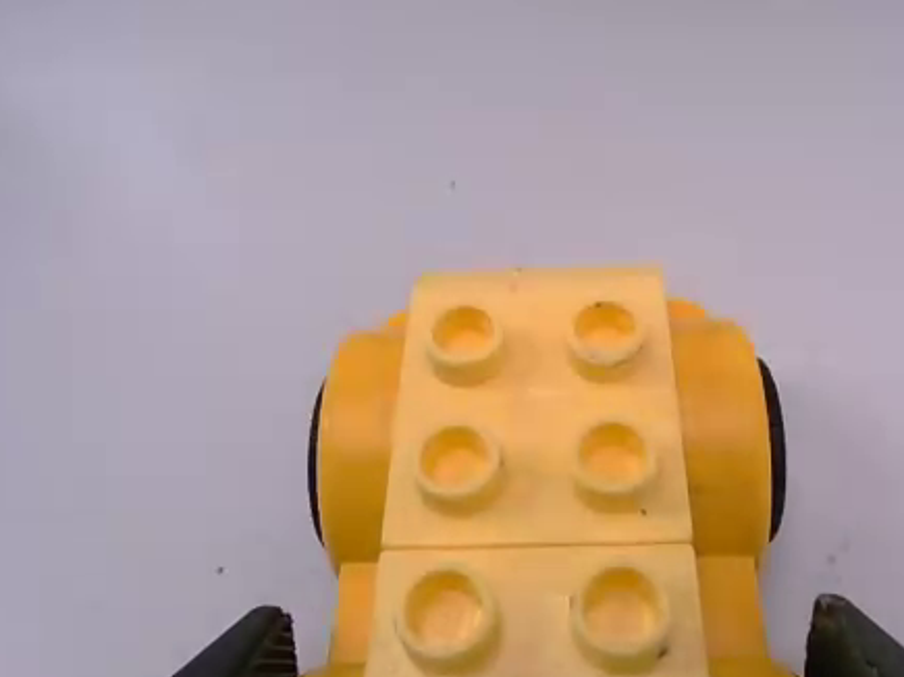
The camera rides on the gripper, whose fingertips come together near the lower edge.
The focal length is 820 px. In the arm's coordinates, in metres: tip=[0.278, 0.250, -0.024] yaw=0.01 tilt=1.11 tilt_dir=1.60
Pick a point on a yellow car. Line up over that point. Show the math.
Yellow car: at (539, 466)
Going straight down, the gripper lands at: (546, 650)
Offset right in the picture ≈ 0.000 m
Offset up in the picture ≈ 0.010 m
Picture right, in the arm's axes = (cos(yaw), sin(yaw)) = (cos(0.01), sin(0.01)) = (1.000, 0.010)
Picture up, in the arm's axes = (-sin(yaw), cos(yaw)) = (-0.010, 1.000)
Move = offset right * picture right + offset up * picture up = 0.000 * (1.000, 0.010) + 0.010 * (-0.010, 1.000) = (0.000, 0.010) m
Goal = tip + move = (0.278, 0.250) + (0.000, 0.010) = (0.278, 0.260) m
Distance to move = sqrt(0.000^2 + 0.010^2) = 0.010 m
Lined up before the move (within 0.02 m)? 0.010 < 0.02, so yes
